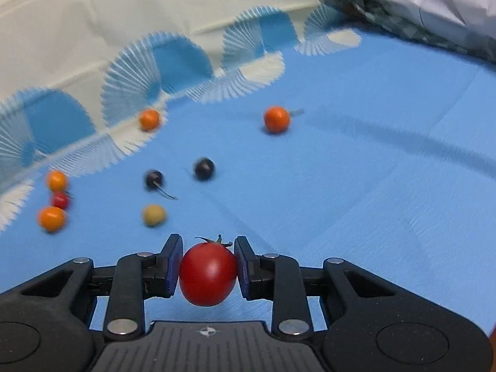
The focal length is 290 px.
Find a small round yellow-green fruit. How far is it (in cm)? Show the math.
Position in the image: (154, 214)
Edge pixels: (142, 217), (166, 211)
Apparent span = sqrt((166 - 142)**2 + (217 - 211)**2) = 25 px
Physical span ~ 2.8 cm
Distance = focal length * physical span / apparent span = 290 * 2.8 / 25 = 32.5 cm
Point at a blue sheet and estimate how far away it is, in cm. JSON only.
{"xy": [396, 174], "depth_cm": 26.8}
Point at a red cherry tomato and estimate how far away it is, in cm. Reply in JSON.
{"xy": [208, 270], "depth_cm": 11.9}
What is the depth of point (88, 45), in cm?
51.7
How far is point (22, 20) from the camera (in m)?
0.439
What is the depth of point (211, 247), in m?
0.128
